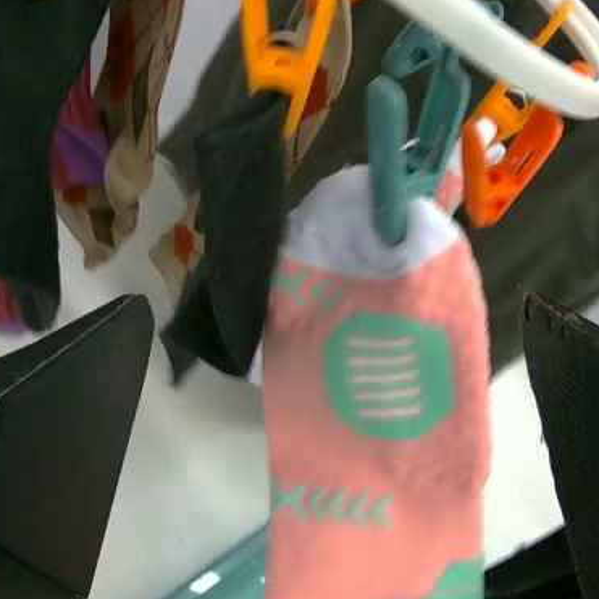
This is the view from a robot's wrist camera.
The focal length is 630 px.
If a robot asked for the leftmost of the pink sock at <381, 389> and the argyle sock at <147, 34> picked the pink sock at <381, 389>, did it make a mistake? Yes
Scanning this photo from bottom to top, which do you reach first, the argyle sock at <147, 34> or the pink sock at <381, 389>? The pink sock
If this photo were rotated 180 degrees, would the teal clip at <401, 155> end up left of centre? Yes
Turn this picture upside down. Is the teal clip at <401, 155> then on the left or right of the argyle sock at <147, 34>? Left
